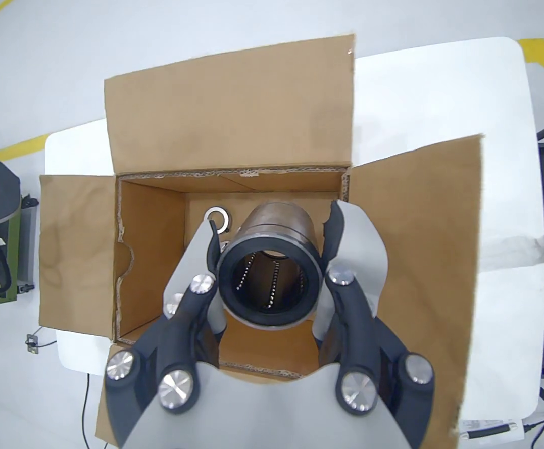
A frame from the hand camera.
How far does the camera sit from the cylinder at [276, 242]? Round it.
Maybe 4 in.

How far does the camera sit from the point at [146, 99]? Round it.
Maybe 11 in.

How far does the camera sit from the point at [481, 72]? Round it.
Maybe 13 in.

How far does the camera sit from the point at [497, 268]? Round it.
Maybe 13 in.

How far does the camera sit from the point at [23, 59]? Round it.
Maybe 60 in.

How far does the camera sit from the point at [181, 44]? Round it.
Maybe 46 in.

